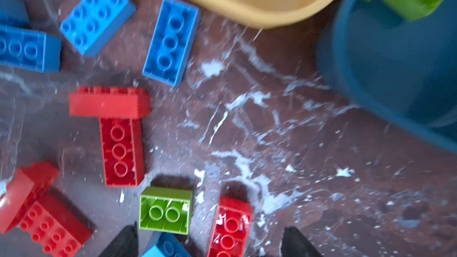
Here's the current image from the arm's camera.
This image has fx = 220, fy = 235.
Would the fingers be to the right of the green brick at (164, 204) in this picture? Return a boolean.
true
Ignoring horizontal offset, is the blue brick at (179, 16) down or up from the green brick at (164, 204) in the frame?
up
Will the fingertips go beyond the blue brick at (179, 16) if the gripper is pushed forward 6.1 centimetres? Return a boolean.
false
